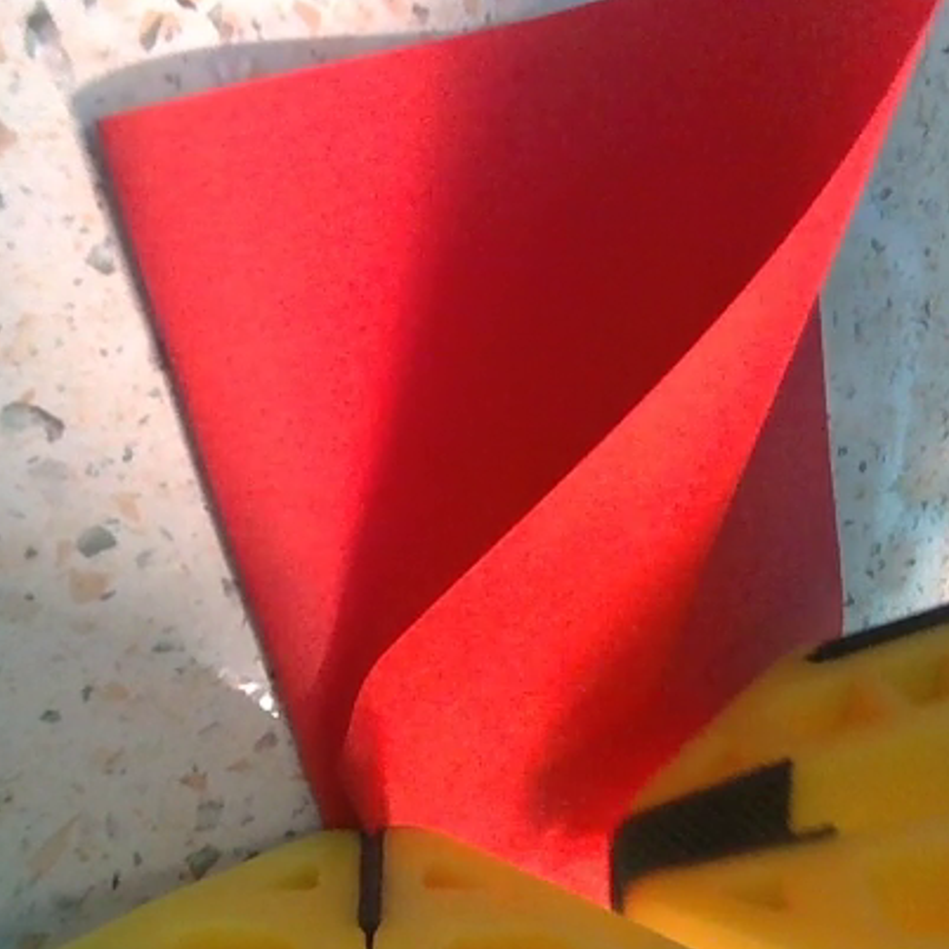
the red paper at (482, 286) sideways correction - 0.010m to the right
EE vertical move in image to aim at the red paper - up
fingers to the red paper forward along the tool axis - 0.024m
